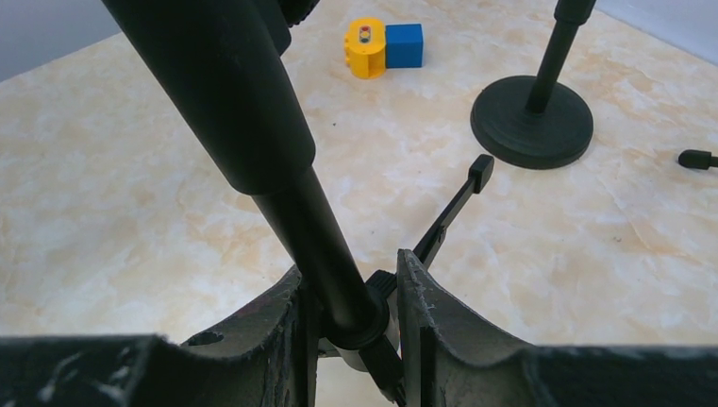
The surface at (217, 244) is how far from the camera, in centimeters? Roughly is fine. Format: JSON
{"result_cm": 33}
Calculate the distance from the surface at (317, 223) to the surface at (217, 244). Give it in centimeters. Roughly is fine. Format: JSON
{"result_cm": 26}
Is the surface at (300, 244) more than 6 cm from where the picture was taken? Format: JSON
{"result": true}
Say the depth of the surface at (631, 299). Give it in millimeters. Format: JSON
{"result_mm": 281}
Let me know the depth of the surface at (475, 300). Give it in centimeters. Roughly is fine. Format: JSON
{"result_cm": 29}
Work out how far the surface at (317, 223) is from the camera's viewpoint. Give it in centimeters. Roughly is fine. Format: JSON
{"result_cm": 9}
